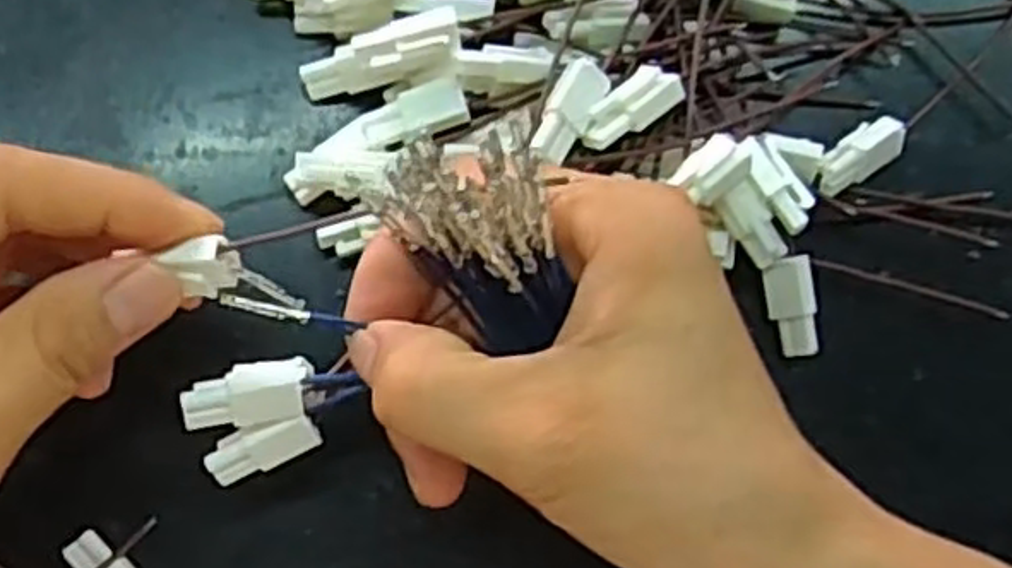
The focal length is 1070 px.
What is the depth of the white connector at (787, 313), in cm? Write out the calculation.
Opposite edges: (784, 257), (799, 359)
Physical span ≈ 2.6 cm
Span in pixels = √((799 - 784)² + (359 - 257)²) = 103 px
Distance from the camera = focal length × physical span / span in pixels = 1070 × 2.6 / 103 = 27.0 cm
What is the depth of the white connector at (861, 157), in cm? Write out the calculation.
Opposite edges: (816, 191), (904, 123)
Physical span ≈ 2.8 cm
Span in pixels = √((904 - 816)² + (191 - 123)²) = 111 px
Distance from the camera = focal length × physical span / span in pixels = 1070 × 2.8 / 111 = 27.0 cm
